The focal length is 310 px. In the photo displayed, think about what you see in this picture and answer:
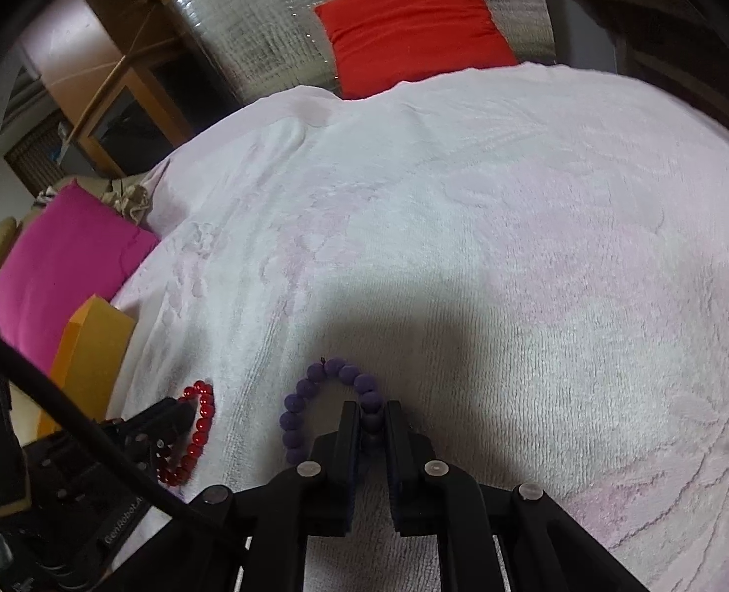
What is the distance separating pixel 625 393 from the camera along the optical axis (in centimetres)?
8.1

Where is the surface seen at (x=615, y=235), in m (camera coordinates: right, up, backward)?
(0.134, 0.038, -0.121)

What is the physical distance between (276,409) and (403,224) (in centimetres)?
12.6

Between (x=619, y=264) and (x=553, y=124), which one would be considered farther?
(x=553, y=124)

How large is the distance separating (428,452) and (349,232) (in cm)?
14.6

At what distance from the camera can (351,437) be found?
92 mm

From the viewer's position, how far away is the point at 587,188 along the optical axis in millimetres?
145

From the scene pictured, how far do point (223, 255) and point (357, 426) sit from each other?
0.733ft

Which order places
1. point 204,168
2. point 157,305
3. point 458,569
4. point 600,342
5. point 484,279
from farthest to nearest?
1. point 204,168
2. point 157,305
3. point 484,279
4. point 600,342
5. point 458,569

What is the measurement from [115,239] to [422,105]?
0.55m

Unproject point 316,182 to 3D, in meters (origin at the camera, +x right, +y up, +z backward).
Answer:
(-0.045, 0.108, -0.272)

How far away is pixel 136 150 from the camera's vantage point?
721 mm

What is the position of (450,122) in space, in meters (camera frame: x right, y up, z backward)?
(0.083, 0.175, -0.259)

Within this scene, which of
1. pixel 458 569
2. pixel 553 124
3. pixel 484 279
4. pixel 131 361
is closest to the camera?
pixel 458 569

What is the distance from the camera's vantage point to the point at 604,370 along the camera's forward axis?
0.298ft

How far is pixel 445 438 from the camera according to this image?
10.4 centimetres

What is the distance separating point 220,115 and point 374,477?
3.552ft

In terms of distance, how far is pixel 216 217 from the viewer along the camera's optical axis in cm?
34.7

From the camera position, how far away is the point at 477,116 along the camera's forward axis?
25.3 centimetres

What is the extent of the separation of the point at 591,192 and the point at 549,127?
0.11 meters

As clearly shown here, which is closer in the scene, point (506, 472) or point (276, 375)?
point (506, 472)

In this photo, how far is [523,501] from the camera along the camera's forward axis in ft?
0.19
